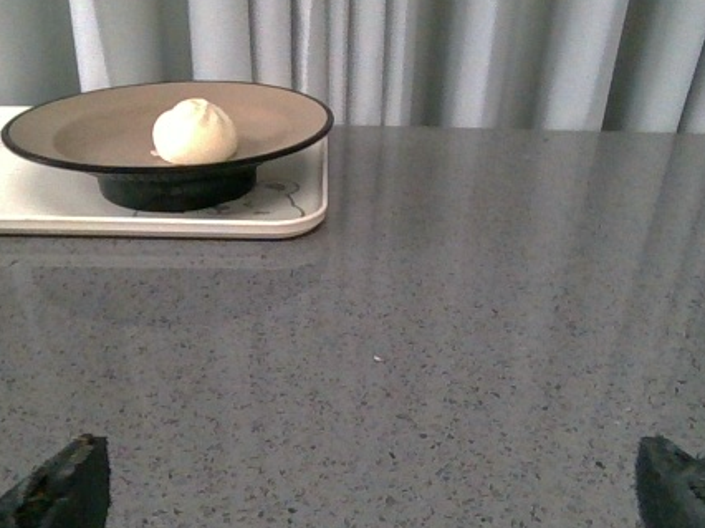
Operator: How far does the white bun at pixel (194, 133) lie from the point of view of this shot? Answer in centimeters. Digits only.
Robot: 44.4
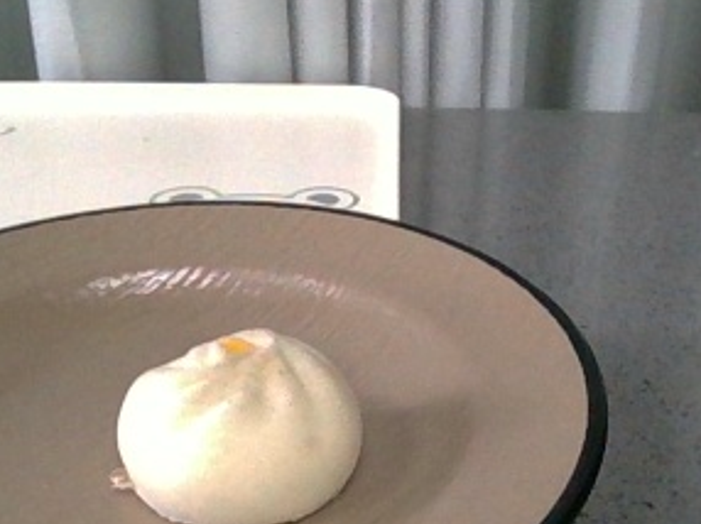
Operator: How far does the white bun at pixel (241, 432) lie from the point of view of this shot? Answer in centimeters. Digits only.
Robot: 22.4
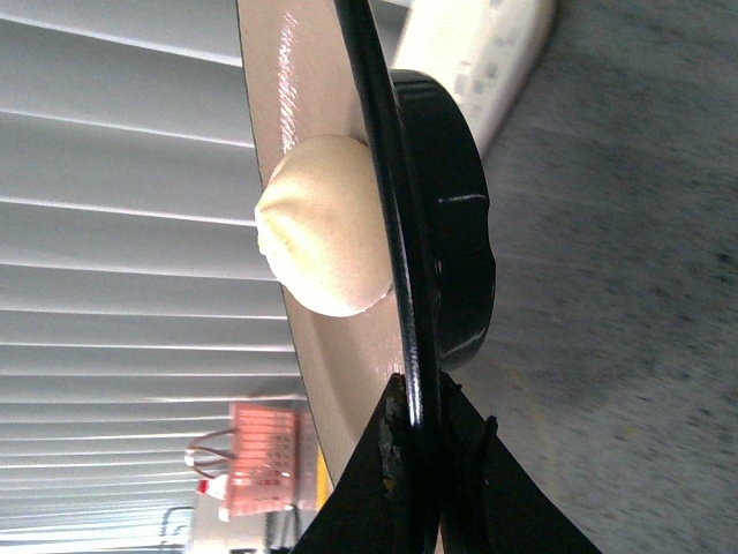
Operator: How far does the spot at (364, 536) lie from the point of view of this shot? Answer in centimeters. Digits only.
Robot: 5.8
